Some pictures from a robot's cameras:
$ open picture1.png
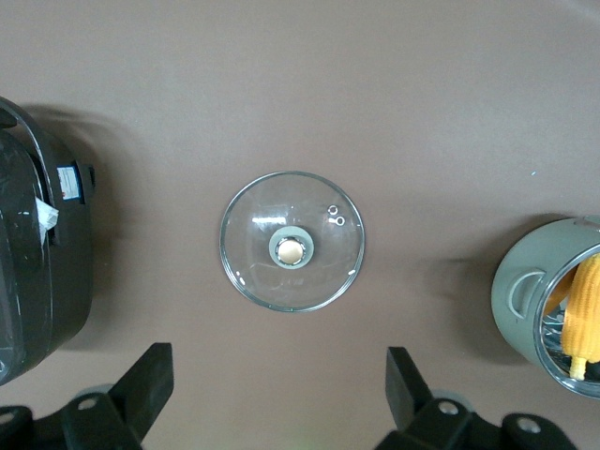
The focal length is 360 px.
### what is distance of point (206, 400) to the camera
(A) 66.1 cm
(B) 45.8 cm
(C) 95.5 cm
(A) 66.1 cm

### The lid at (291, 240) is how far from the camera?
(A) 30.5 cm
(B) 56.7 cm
(B) 56.7 cm

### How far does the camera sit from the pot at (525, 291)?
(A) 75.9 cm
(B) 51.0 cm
(B) 51.0 cm

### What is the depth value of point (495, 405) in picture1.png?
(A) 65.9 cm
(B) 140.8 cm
(A) 65.9 cm

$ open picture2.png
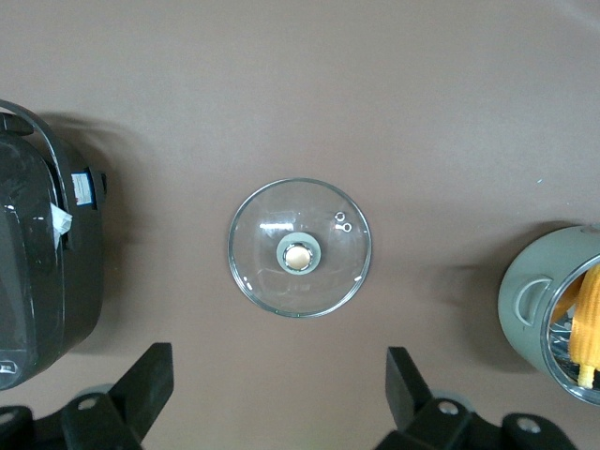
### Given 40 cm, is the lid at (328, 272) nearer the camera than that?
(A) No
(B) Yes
(A) No

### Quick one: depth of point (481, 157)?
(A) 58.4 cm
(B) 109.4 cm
(A) 58.4 cm

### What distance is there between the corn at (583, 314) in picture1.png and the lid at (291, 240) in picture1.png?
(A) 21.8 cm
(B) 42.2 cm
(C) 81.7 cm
(B) 42.2 cm

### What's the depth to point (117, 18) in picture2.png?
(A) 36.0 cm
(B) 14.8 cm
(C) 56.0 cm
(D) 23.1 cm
(C) 56.0 cm

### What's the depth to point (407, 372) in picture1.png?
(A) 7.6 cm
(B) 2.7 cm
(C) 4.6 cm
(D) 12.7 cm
(D) 12.7 cm

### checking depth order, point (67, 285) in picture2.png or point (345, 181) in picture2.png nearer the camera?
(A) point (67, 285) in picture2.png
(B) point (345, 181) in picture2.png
(A) point (67, 285) in picture2.png

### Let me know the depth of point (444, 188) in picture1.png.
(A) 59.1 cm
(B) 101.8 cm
(A) 59.1 cm

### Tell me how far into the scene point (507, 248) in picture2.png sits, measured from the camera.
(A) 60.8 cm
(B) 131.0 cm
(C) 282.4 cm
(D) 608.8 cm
(A) 60.8 cm

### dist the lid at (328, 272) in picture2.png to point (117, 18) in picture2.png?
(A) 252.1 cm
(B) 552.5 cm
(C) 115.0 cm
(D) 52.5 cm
(D) 52.5 cm

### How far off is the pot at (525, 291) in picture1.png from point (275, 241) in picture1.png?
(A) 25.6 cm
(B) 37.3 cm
(B) 37.3 cm

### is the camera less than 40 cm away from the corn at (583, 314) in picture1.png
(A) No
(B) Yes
(A) No

